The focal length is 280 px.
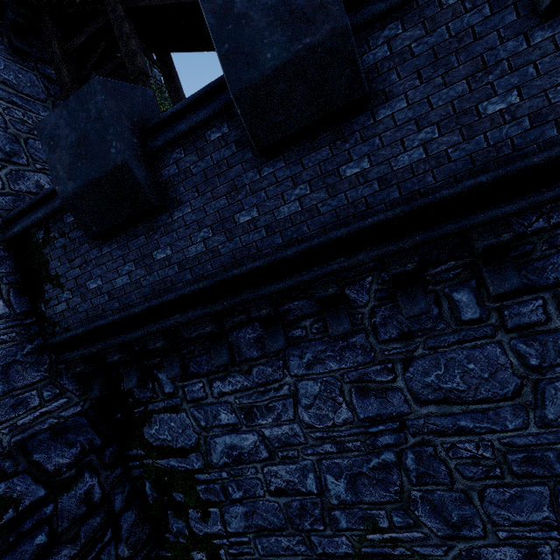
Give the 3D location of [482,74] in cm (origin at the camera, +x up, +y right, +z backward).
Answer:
(210, 208, -287)

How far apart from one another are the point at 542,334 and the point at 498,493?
7.23ft

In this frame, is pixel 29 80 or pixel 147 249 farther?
pixel 29 80

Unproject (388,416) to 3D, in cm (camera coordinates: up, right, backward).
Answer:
(-196, 155, -401)

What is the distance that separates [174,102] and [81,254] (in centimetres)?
517

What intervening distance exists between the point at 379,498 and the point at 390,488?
9.8 inches

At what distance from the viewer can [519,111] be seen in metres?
2.81

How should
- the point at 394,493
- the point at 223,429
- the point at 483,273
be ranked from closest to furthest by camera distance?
the point at 483,273 → the point at 394,493 → the point at 223,429

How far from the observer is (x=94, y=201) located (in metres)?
4.03

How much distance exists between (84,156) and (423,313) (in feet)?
16.4

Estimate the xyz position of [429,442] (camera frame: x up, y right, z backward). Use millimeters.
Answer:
(-2250, 2068, -3881)

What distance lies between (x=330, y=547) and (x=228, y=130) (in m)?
6.52

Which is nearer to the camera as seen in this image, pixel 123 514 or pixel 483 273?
pixel 483 273

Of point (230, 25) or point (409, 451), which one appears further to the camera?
point (409, 451)

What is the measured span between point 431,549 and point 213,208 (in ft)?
19.0

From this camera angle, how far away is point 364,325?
398 centimetres

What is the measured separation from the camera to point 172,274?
4266mm

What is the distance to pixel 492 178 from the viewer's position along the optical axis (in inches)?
114

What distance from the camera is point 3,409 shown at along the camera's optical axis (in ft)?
15.0

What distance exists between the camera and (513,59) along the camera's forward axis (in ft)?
9.14

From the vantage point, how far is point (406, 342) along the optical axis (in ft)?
12.6

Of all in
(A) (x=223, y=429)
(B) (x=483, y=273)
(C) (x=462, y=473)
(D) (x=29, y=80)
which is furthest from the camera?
(D) (x=29, y=80)

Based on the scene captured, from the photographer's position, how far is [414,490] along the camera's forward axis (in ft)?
13.1
